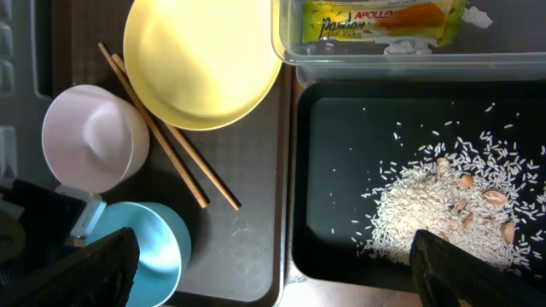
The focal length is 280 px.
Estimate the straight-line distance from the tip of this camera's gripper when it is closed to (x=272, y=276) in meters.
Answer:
0.242

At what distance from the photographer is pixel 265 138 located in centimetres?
30.6

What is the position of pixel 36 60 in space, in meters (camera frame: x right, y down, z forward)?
(-0.279, -0.109, 0.326)

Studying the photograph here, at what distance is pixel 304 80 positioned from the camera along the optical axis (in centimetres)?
29.2

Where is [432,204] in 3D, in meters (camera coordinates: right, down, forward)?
(0.162, 0.052, 0.273)

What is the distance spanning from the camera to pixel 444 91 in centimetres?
26.4

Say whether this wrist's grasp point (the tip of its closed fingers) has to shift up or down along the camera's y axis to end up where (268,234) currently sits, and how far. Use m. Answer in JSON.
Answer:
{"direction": "down", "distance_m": 0.057}

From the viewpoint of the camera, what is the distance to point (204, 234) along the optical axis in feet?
1.075

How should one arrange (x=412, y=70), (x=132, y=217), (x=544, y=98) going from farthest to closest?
1. (x=132, y=217)
2. (x=544, y=98)
3. (x=412, y=70)

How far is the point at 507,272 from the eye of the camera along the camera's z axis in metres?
0.263

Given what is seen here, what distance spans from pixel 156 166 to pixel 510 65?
34.2 centimetres

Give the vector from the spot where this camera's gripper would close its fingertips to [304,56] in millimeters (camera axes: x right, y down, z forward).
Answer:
(24, -103, 102)

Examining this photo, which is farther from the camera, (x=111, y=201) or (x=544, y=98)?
(x=111, y=201)

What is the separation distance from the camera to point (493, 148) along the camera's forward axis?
0.260 meters

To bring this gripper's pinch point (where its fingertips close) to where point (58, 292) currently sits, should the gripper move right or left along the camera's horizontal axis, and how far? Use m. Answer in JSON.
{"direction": "left", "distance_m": 0.047}

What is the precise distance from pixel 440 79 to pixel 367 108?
6.8cm

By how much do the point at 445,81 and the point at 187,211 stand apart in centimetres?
30.2

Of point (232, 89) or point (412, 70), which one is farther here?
point (232, 89)

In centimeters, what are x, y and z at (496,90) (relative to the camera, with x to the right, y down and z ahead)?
(20.7, -5.6, 25.1)

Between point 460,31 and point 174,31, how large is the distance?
296 millimetres

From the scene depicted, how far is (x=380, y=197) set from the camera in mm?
285

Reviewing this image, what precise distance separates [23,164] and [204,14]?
27.1cm

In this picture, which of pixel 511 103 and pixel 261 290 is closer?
pixel 511 103

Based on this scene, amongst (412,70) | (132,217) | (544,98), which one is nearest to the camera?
(412,70)

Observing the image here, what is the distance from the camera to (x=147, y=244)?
1.124 ft

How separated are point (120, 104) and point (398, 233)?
1.058 ft

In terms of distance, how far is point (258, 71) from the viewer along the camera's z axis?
11.92 inches
